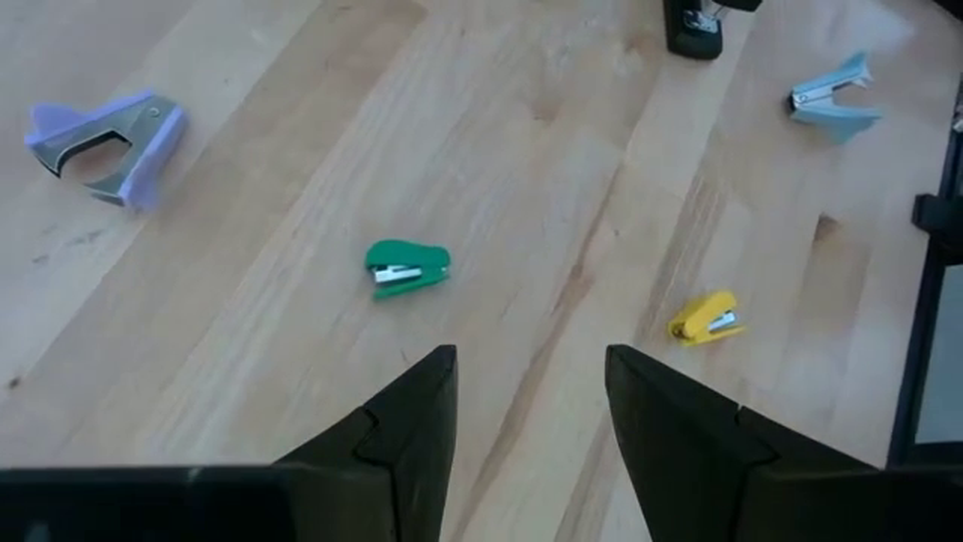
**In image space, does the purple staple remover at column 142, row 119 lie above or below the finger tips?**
above

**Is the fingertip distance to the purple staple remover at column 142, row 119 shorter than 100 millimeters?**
no

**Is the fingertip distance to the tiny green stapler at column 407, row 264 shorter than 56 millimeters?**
no

